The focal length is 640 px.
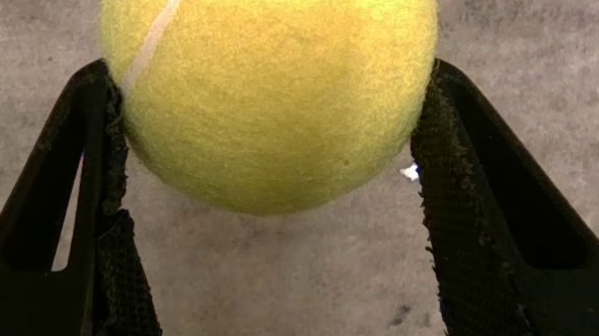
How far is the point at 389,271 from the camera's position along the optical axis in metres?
0.590

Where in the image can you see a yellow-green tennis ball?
(269, 36)

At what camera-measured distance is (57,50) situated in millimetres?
523

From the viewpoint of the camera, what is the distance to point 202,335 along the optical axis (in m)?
0.569

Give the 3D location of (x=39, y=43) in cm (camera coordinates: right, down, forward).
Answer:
(-22.1, -10.6, 52.0)

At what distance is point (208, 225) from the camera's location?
0.561m

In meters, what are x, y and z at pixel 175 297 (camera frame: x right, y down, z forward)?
(-0.107, 0.110, 0.563)

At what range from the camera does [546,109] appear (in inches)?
23.35

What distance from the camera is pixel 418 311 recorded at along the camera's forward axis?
596mm

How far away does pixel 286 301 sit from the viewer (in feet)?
1.896

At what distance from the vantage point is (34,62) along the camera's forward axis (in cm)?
52.2
